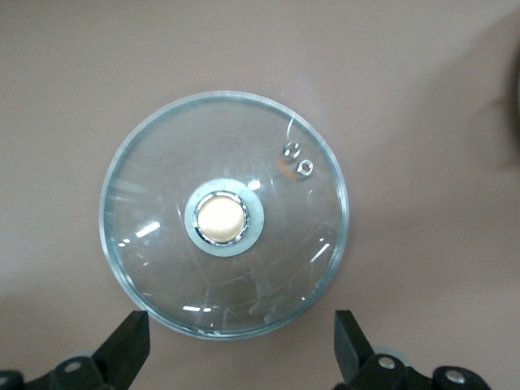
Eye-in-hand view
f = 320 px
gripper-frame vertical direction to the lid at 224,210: up
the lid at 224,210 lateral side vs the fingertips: left
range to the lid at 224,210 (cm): 26.5
